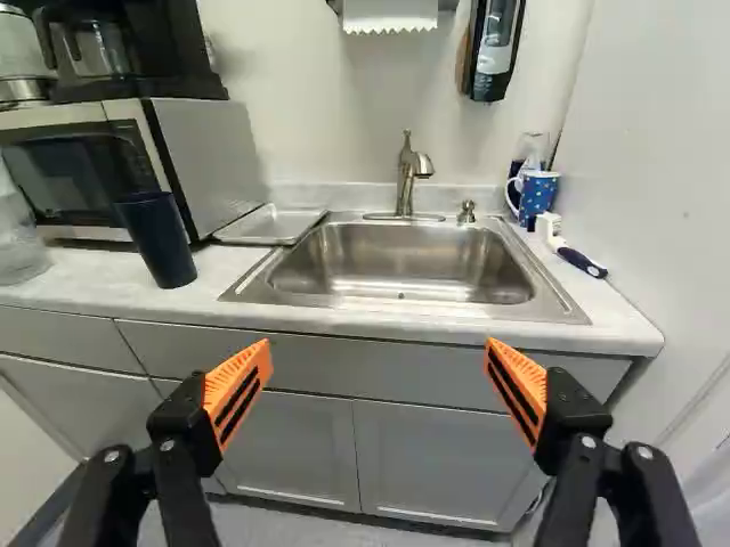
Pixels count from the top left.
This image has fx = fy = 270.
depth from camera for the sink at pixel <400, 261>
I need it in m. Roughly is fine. 0.81 m
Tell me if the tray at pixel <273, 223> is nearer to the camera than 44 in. yep
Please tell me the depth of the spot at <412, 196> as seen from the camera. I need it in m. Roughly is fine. 0.76 m
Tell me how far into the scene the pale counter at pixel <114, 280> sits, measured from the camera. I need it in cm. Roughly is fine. 53 cm
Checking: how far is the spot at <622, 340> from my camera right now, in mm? 374 mm
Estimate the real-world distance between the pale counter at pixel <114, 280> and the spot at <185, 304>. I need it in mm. 201 mm
